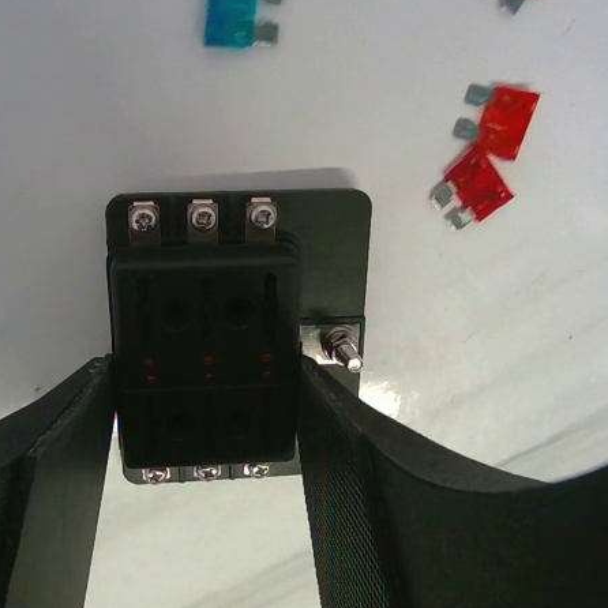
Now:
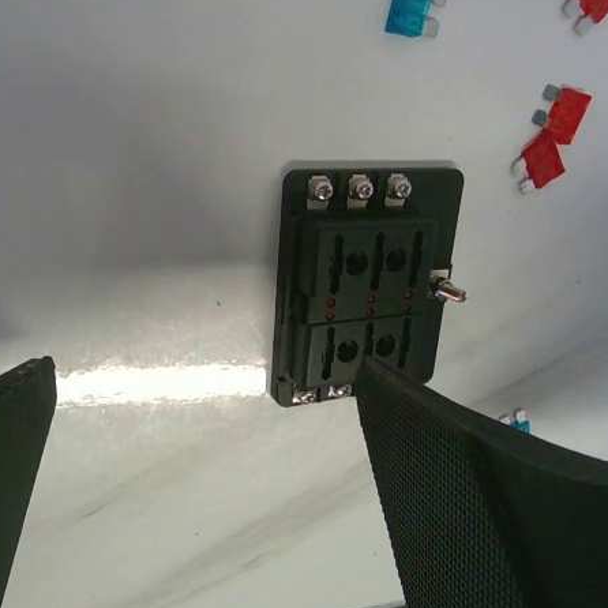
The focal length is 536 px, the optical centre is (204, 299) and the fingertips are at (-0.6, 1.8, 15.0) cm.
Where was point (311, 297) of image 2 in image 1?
[119, 357]
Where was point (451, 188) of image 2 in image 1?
[353, 215]
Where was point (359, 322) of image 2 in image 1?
[194, 390]
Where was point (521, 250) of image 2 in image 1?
[471, 299]
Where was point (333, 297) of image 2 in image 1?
[150, 358]
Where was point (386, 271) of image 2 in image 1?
[225, 326]
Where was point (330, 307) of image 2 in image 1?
[148, 370]
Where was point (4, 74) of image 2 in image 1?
out of view
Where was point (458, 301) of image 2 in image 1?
[347, 367]
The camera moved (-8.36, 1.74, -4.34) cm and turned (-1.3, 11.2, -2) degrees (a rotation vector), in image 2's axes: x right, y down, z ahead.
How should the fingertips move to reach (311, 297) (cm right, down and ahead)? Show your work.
In image 1: (119, 357)
Lens distortion: small
Without the rotation = (119, 357) rotated by (1.3, -11.2, 2) degrees = (5, 342)
Parallax in x = 5 - 311 = -306 px
Pixels from centre = 5 - 204 = -199 px
Depth = (focal length × move right - pixels from centre × move ahead) / parallax = (536 × (-8.36) - (-199) × (-4.34)) / (-306) = (-4480.96 - 863.66) / (-306) = -5344.62 / (-306) = 17.5 cm
Right of the camera = (x - centre x) × depth / focal length = (311 - 204) × 17.5 / 536 = 3.5 cm
Down from the camera = (y - centre y) × depth / focal length = (297 - 299) × 17.5 / 536 = -0.1 cm
From the fingertips = (right, down, depth) - fingertips = (3.5, -0.1, 17.5) - (-0.6, 1.8, 15.0) = (4.1, -1.9, 2.5) cm
Would the fingertips close on that exact spot? no
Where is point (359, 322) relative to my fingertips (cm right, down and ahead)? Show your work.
In image 1: (194, 390)
Lens distortion: small
Without the rotation = (194, 390) rotated by (1.3, -11.2, 2) degrees = (85, 377)
Parallax in x = 85 - 359 = -274 px
Pixels from centre = 85 - 204 = -119 px
Depth = (focal length × move right - pixels from centre × move ahead) / parallax = (536 × (-8.36) - (-119) × (-4.34)) / (-274) = (-4480.96 - 516.46) / (-274) = -4997.42 / (-274) = 18.2 cm
Right of the camera = (x - centre x) × depth / focal length = (359 - 204) × 18.2 / 536 = 5.3 cm
Down from the camera = (y - centre y) × depth / focal length = (322 - 299) × 18.2 / 536 = 0.8 cm
From the fingertips = (right, down, depth) - fingertips = (5.3, 0.8, 18.2) - (-0.6, 1.8, 15.0) = (5.9, -1.0, 3.2) cm
Would the fingertips close on that exact spot? no
